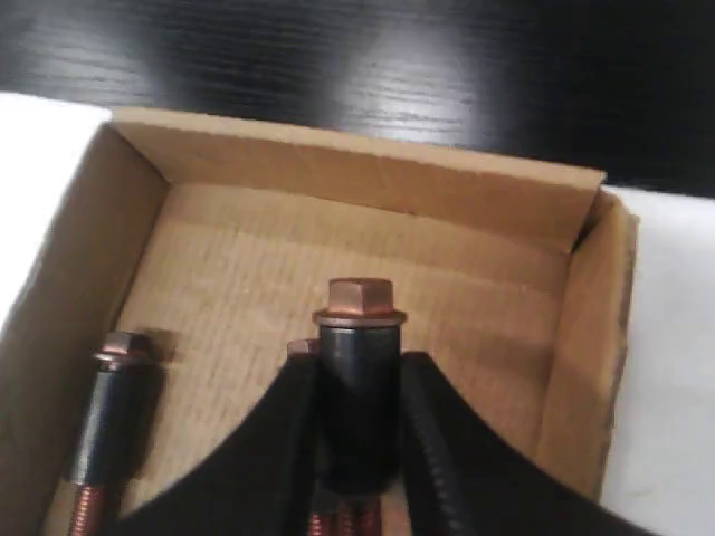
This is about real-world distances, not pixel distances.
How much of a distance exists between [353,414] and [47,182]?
18.8cm

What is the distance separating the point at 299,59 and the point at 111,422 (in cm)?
15.0

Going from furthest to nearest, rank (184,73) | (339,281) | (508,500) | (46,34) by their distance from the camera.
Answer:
(46,34) → (184,73) → (339,281) → (508,500)

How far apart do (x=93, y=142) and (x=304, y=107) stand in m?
0.08

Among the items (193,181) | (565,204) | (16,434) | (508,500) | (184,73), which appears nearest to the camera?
(508,500)

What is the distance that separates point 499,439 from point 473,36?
0.541 feet

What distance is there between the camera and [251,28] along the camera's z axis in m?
0.23

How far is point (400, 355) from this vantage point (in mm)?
113

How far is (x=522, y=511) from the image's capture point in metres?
0.06

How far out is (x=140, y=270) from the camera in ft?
0.67

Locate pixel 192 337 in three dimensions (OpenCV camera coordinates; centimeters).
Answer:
(-5.8, 3.3, 19.3)

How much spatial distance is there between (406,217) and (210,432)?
97 millimetres

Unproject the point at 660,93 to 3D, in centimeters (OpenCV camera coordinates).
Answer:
(10.1, -5.0, 18.4)

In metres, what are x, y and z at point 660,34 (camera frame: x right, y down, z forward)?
(0.104, -0.072, 0.191)

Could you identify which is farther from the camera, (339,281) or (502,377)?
(502,377)

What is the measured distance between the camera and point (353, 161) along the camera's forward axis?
0.17 meters

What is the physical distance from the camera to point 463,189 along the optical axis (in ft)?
0.54

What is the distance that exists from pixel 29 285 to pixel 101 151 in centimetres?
4.9

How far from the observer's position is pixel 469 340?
0.564 feet

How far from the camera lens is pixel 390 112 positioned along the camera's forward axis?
0.675ft

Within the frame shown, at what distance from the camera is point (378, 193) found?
0.18 meters

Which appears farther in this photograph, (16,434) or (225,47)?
(225,47)

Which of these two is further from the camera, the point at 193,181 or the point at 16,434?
the point at 193,181
